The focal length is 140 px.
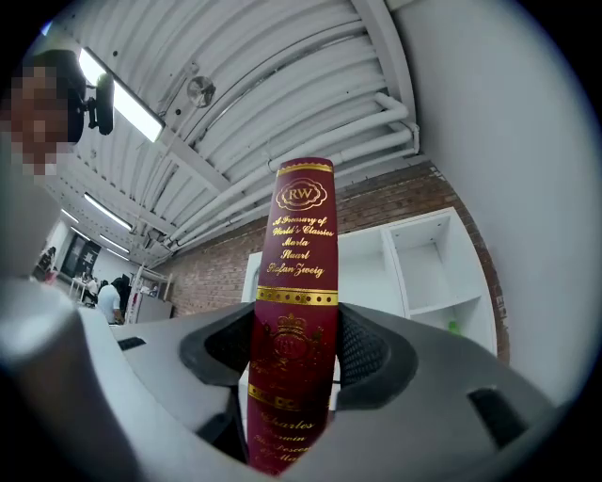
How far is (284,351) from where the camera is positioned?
2.54 inches

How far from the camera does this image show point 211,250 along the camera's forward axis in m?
1.815

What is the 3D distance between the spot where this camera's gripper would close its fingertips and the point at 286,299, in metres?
0.039

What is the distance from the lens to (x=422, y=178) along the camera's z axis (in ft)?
2.573

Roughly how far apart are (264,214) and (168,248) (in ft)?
8.365

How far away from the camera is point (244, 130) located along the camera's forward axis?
3.427 ft

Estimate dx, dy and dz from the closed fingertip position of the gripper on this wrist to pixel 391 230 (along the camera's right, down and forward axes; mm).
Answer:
(356, -80, 378)

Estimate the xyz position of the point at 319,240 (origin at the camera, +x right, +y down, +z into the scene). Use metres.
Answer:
(0.012, 0.002, 0.084)

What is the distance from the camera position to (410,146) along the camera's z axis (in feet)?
2.413

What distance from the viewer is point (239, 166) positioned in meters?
1.368

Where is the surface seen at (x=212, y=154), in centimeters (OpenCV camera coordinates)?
(-91.8, -86.2, 122.3)

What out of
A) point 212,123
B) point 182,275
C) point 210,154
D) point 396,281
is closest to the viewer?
point 396,281

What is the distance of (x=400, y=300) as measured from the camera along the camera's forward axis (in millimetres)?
371

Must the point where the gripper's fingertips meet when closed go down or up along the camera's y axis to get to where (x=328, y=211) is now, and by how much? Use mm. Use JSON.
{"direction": "up", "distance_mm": 70}

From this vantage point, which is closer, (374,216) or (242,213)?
(374,216)

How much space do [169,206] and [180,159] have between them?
4.631 ft

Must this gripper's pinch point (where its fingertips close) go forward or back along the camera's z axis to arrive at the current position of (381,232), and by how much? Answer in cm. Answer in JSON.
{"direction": "forward", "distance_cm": 40.7}

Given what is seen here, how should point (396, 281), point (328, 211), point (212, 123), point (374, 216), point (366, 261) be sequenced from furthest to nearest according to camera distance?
point (212, 123)
point (374, 216)
point (366, 261)
point (396, 281)
point (328, 211)

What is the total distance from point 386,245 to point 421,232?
0.634 feet

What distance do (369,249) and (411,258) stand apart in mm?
232

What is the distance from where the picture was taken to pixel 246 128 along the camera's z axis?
40.53 inches

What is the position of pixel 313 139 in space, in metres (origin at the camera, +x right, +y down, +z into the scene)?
(0.087, -0.617, 0.793)

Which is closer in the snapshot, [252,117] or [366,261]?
[366,261]

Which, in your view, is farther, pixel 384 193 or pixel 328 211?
pixel 384 193

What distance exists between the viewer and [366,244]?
0.606 meters

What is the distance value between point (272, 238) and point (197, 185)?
2.085 metres

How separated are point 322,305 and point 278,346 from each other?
0.109 ft
